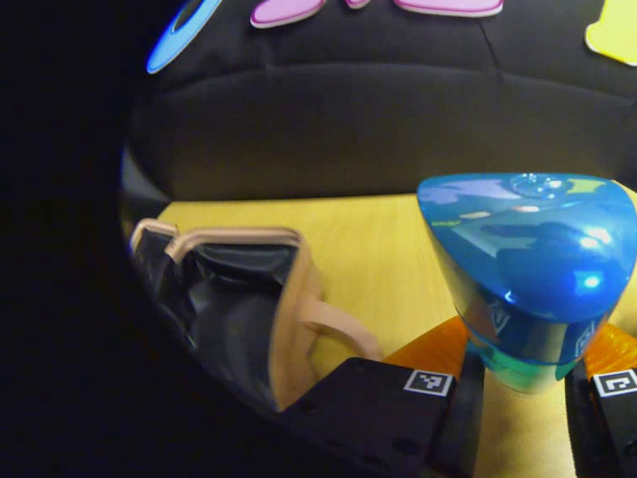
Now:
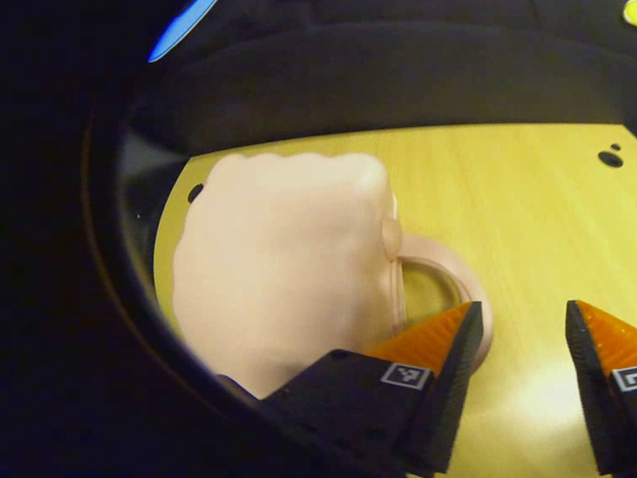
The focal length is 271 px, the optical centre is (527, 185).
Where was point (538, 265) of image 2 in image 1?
hidden
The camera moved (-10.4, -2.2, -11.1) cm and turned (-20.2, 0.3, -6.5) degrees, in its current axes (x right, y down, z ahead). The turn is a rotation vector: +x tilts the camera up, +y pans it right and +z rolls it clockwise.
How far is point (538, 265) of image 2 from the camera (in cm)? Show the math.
Same point in image 1: hidden, so can't triangulate
Depth by eye: about 32.7 cm
